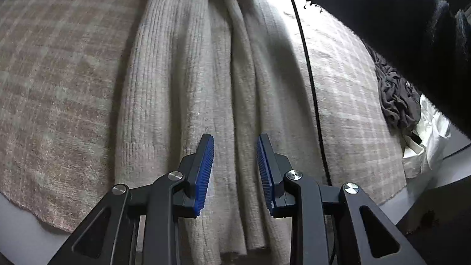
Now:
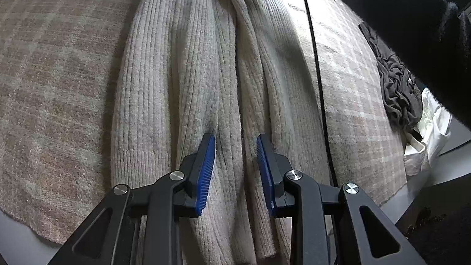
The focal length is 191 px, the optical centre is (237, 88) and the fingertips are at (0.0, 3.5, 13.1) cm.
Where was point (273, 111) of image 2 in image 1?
[262, 111]
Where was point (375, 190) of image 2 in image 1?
[371, 192]
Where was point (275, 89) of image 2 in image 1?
[265, 91]
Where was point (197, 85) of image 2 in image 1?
[195, 88]
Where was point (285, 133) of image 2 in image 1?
[274, 131]
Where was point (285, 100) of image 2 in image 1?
[275, 102]
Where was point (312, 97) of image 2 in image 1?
[304, 99]
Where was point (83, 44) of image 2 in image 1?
[92, 50]
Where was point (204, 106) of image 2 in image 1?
[201, 106]
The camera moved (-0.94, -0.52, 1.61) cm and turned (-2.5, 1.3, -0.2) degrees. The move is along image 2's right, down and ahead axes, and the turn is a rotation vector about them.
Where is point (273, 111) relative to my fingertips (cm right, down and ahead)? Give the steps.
Match in image 1: (262, 111)
Lens distortion: small
Without the rotation = (262, 111) rotated by (2.5, -1.3, 0.2) degrees = (257, 103)
Shift in x = 257 − 273 = -16 px
Pixels from centre = 257 − 237 = 20 px
Depth = (focal length × move right − pixels from centre × move ahead) / shift = (191 × (-0.94) − 20 × 1.61) / (-16) = (-179.54 − 32.2) / (-16) = -211.74 / (-16) = 13.2 cm
Right of the camera = (x − centre x) × depth / focal length = (273 − 237) × 13.2 / 191 = 2.5 cm
Down from the camera = (y − centre y) × depth / focal length = (111 − 88) × 13.2 / 191 = 1.6 cm
From the fingertips = (right, down, depth) − fingertips = (2.5, 1.6, 13.2) − (0.0, 3.5, 13.1) = (2.5, -1.9, 0.1) cm
If I closed now, would that point be between the fingertips? maybe
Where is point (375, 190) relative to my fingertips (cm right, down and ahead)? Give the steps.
Match in image 1: (371, 192)
Lens distortion: too large to triangulate
Depth by eye ≈ 21.1 cm
Right of the camera ≈ 22.0 cm
Down from the camera ≈ 16.4 cm
From the fingertips = (right, down, depth) − fingertips = (22.0, 16.4, 21.1) − (0.0, 3.5, 13.1) = (22.0, 12.9, 8.0) cm
If I closed now, would that point be between the fingertips? no
